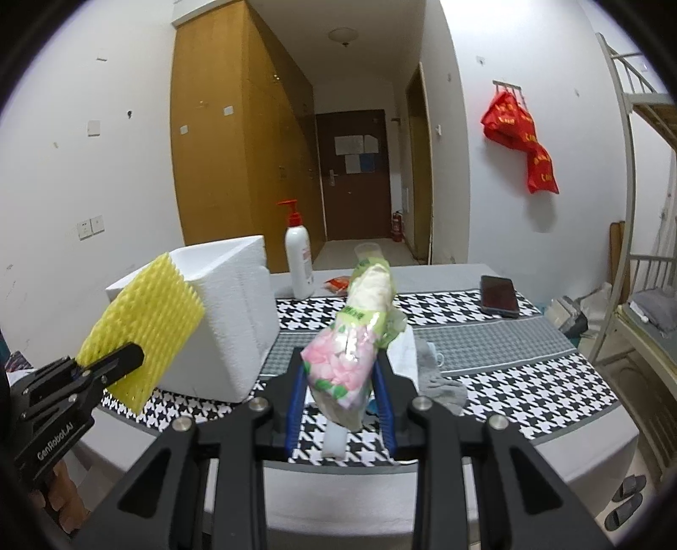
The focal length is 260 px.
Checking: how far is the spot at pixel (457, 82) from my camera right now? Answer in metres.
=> Looks like 1.00 m.
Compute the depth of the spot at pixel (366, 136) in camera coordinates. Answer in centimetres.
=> Roughly 341 cm.
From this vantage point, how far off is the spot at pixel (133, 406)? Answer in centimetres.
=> Approximately 13 cm.
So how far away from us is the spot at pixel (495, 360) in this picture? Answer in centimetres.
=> Roughly 30 cm.
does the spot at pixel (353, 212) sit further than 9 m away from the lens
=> No.
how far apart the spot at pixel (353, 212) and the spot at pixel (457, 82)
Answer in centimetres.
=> approx 295 cm
